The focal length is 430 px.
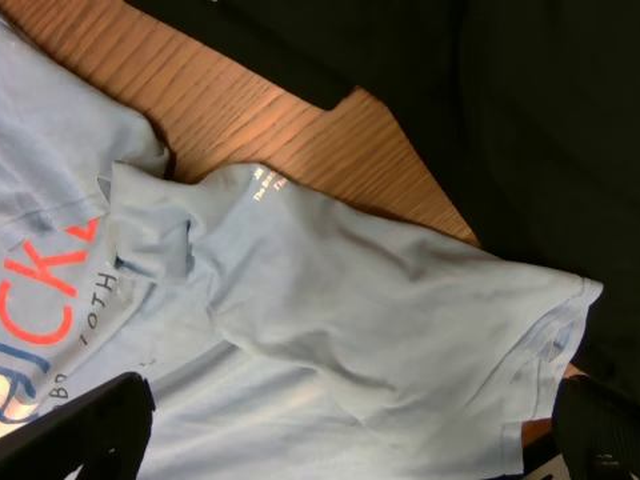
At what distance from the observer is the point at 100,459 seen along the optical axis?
0.083 m

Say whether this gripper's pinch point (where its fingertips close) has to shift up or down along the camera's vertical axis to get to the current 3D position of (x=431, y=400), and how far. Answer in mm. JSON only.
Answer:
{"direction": "down", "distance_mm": 102}

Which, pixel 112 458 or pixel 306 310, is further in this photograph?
pixel 306 310

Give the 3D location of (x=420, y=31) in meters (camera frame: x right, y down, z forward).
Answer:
(0.066, -0.136, 0.276)

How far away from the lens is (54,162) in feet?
1.040

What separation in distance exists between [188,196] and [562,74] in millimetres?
275

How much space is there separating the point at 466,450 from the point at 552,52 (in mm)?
328

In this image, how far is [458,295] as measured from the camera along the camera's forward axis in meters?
0.336

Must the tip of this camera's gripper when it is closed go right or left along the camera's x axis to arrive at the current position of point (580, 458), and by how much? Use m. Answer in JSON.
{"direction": "right", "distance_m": 0.045}

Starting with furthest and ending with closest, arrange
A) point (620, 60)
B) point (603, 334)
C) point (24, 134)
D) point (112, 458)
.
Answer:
point (603, 334) → point (24, 134) → point (620, 60) → point (112, 458)

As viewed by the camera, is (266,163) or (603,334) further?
(603,334)

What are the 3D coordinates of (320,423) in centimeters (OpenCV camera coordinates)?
(0.1, 15.6, 36.9)

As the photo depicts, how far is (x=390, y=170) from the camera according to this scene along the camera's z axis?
1.021 feet

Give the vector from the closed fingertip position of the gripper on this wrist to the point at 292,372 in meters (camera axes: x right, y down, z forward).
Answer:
(-0.029, 0.074, 0.263)

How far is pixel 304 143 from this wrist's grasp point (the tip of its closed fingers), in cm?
23.7

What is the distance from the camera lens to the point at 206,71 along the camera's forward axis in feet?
0.974

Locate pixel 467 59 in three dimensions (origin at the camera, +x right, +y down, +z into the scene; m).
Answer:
(0.098, -0.121, 0.280)

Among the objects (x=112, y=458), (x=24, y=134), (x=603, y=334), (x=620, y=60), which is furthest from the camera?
(x=603, y=334)

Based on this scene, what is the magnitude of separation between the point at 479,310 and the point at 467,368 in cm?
5.4

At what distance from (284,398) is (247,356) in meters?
0.048

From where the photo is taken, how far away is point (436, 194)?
0.315 metres

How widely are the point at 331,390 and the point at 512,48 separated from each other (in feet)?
0.948

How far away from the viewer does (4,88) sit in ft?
0.998

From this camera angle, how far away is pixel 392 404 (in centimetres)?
36.0

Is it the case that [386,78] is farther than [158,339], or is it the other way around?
[158,339]

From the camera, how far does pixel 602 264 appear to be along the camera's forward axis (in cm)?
32.3

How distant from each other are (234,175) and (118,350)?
173mm
